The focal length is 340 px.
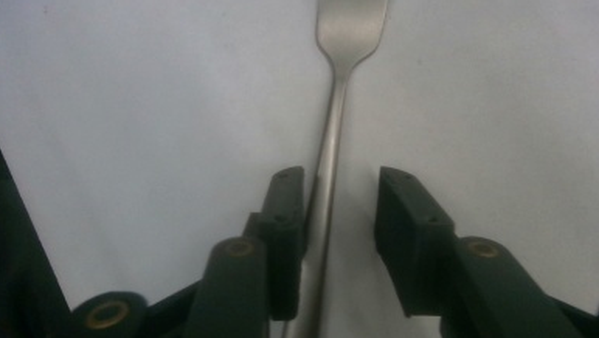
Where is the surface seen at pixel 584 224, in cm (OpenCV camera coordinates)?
(9.3, 1.8, 10.6)

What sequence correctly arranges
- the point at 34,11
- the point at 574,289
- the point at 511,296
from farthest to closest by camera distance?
1. the point at 34,11
2. the point at 574,289
3. the point at 511,296

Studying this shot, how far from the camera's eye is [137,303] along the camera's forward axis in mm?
58

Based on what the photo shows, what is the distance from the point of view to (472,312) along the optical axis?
0.184 ft

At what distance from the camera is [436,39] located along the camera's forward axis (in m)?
0.12

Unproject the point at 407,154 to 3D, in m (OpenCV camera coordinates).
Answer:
(0.036, -0.005, 0.112)

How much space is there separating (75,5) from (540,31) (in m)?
0.17

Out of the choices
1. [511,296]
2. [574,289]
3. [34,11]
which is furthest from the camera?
[34,11]

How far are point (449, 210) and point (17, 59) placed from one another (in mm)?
161

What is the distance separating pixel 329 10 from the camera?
0.12 m

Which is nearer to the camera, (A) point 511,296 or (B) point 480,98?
(A) point 511,296

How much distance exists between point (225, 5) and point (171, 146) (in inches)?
2.15

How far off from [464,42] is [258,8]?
7.4 cm

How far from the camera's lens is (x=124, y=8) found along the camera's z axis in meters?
0.12

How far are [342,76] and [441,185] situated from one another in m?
0.05

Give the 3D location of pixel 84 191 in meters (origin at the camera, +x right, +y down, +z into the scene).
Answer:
(-0.074, 0.008, 0.118)

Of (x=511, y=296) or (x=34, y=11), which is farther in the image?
(x=34, y=11)

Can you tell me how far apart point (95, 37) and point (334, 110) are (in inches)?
3.56

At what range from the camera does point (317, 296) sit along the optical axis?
0.351ft

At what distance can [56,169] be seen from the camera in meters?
0.12

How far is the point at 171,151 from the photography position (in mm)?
118

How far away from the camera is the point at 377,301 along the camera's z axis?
0.11m

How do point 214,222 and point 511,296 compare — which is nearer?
point 511,296
